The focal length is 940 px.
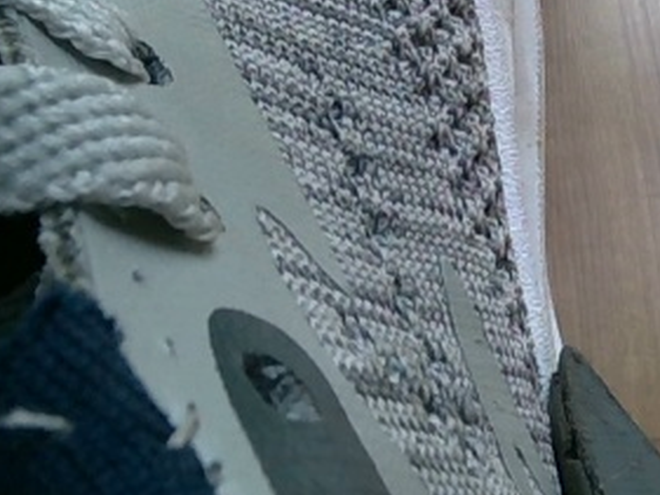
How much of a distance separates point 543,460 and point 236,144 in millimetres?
38

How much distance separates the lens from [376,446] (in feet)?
0.219

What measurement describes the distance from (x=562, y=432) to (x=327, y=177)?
3.1 cm

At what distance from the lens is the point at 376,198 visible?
0.261 ft

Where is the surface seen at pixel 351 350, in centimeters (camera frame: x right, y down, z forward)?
(0.2, 0.7, 6.9)

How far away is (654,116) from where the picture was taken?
567 millimetres

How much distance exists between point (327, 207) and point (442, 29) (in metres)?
0.027

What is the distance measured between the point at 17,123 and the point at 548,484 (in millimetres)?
50

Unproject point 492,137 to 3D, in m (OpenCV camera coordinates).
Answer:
(0.016, -0.011, 0.091)

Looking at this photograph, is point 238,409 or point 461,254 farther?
point 461,254

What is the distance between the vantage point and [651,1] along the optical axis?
1.970 ft

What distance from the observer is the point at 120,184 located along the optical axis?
61 mm

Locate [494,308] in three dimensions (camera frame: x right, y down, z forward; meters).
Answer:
(0.015, 0.005, 0.084)

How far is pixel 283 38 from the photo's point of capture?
0.082 metres

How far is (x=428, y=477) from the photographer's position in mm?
70

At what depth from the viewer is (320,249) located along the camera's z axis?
73 mm

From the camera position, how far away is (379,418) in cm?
6.8
